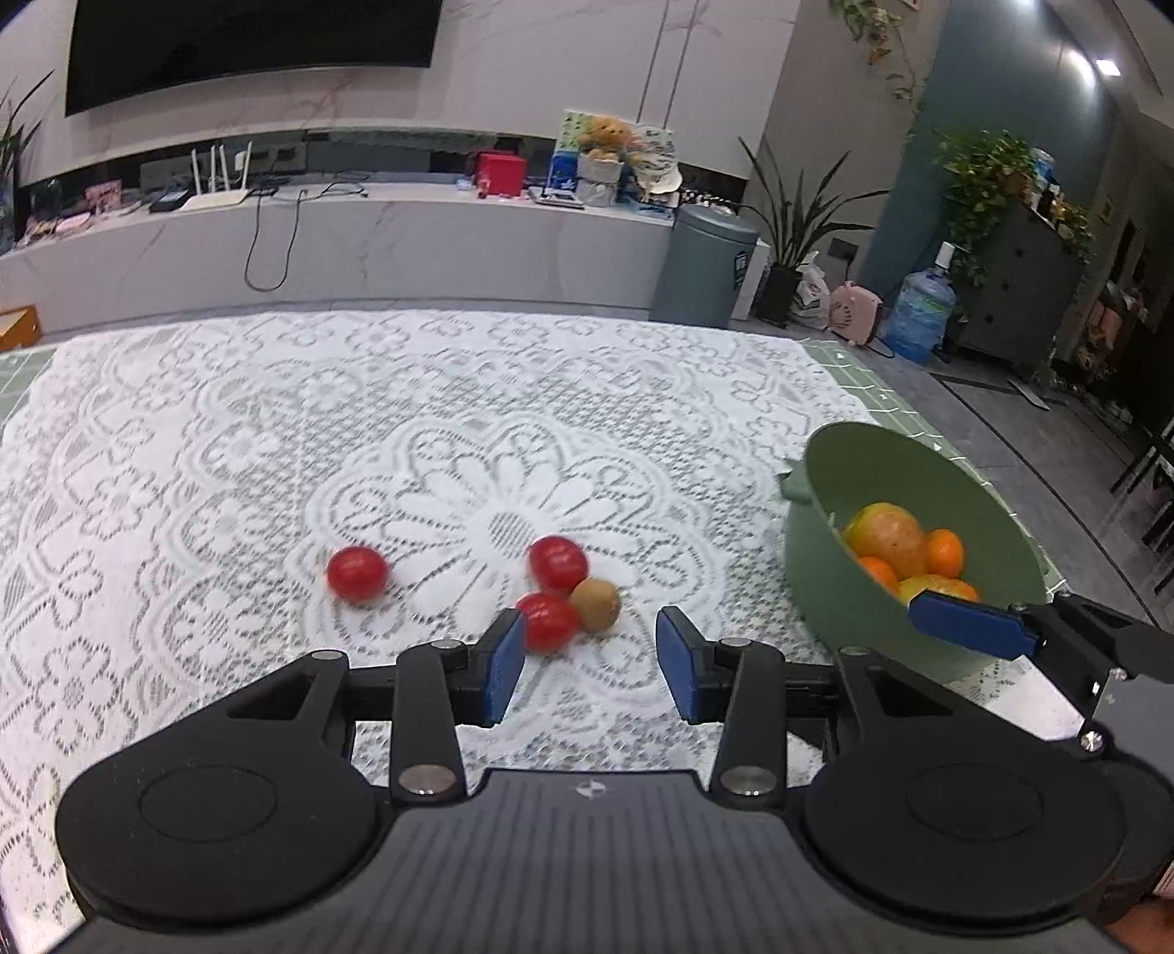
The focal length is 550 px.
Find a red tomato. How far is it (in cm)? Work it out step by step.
Position in the image: (556, 558)
Opposite edges: (530, 564), (588, 564)
Size in the image = 588 - 530 = 58 px
Physical size: about 3.0 cm
Depth = focal length * physical size / size in the image = 550 * 3.0 / 58 = 28.4 cm
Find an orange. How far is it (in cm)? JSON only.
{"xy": [943, 548], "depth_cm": 32.6}
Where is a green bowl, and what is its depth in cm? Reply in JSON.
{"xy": [850, 468], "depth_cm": 36.2}
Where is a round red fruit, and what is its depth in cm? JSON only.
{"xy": [356, 571], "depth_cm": 24.8}
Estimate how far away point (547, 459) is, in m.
0.38
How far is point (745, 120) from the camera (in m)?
1.59
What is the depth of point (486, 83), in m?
1.30
